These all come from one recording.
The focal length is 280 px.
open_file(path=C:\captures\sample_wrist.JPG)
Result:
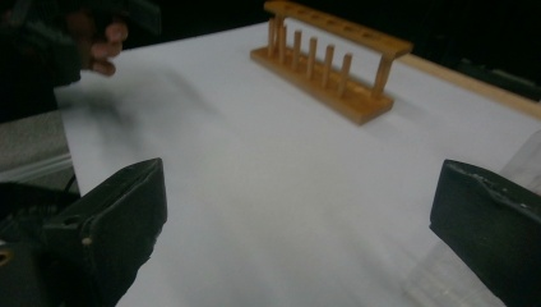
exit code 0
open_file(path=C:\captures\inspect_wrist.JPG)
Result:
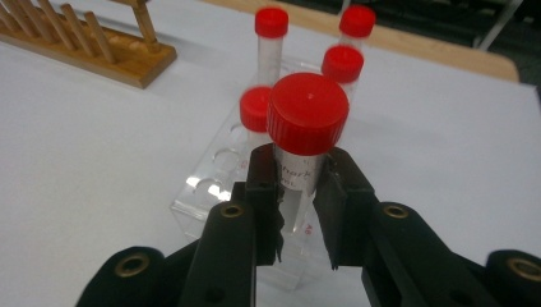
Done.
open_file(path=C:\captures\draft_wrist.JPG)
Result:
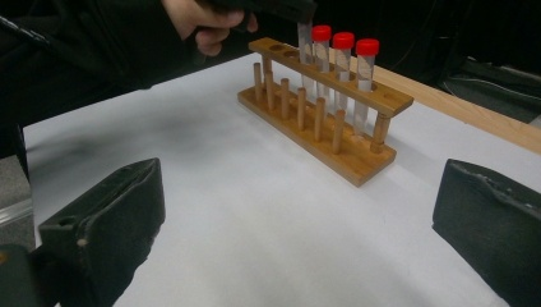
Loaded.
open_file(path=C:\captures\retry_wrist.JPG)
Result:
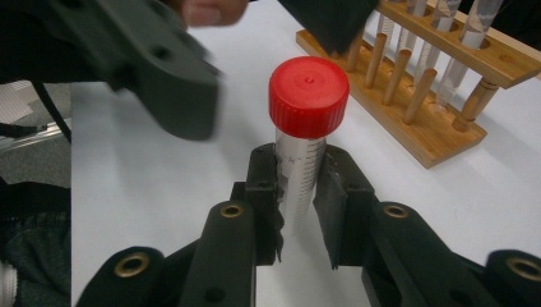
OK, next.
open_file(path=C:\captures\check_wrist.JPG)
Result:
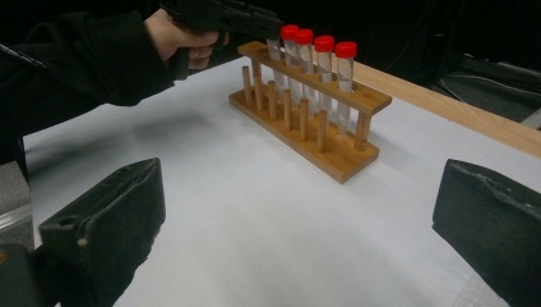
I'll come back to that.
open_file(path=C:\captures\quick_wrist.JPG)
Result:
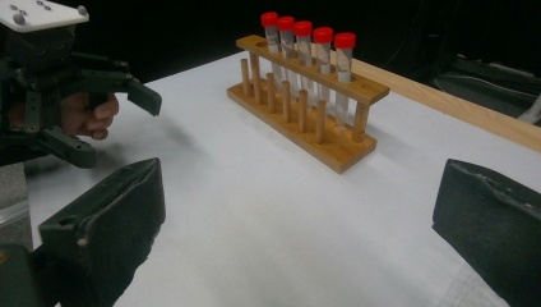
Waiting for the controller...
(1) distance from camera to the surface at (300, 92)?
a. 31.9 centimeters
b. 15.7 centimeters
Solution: a. 31.9 centimeters
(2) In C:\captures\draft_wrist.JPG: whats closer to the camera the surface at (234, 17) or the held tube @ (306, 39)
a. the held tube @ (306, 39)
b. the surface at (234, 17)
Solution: b. the surface at (234, 17)
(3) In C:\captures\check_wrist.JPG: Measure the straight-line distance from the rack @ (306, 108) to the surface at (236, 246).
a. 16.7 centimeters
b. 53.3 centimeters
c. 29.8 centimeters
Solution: a. 16.7 centimeters
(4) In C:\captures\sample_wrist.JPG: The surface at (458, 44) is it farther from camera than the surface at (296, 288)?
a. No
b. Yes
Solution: b. Yes
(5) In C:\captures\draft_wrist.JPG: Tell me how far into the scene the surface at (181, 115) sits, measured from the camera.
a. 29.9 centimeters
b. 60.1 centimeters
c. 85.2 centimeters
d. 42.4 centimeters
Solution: d. 42.4 centimeters
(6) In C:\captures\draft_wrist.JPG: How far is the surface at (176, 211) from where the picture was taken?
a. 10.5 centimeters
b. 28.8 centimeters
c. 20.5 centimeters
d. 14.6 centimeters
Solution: b. 28.8 centimeters
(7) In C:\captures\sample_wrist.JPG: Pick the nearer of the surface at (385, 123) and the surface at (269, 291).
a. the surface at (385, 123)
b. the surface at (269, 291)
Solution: b. the surface at (269, 291)
